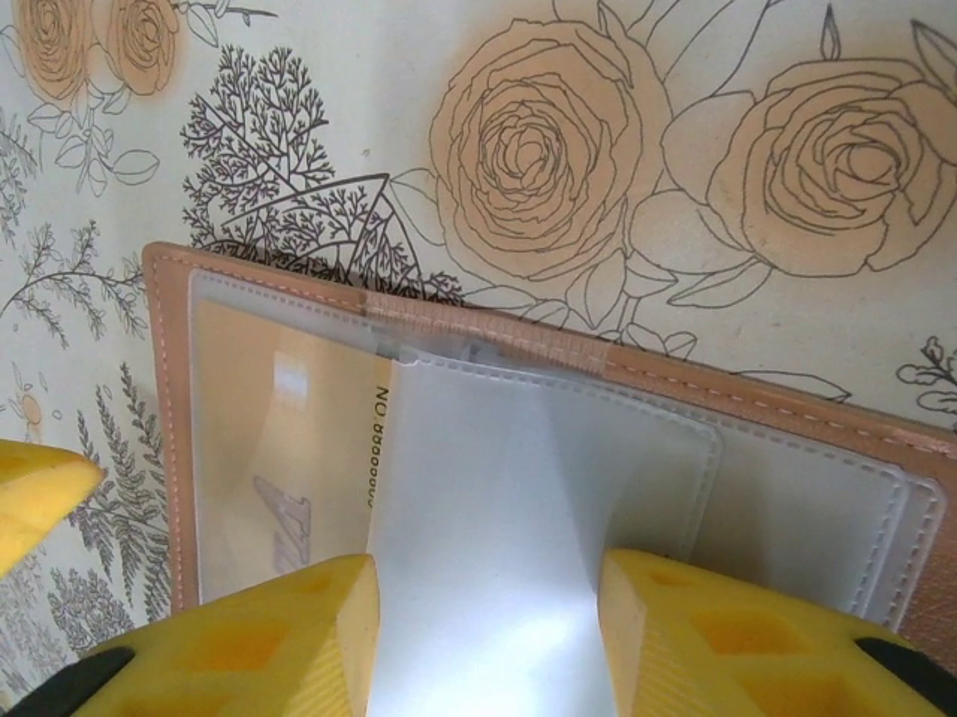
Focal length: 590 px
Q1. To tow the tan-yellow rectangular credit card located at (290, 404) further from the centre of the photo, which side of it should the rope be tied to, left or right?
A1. Left

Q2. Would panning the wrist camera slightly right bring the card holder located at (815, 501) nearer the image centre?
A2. Yes

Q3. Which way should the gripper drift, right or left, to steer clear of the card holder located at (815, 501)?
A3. Left

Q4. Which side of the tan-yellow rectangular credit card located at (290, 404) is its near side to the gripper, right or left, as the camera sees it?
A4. Right

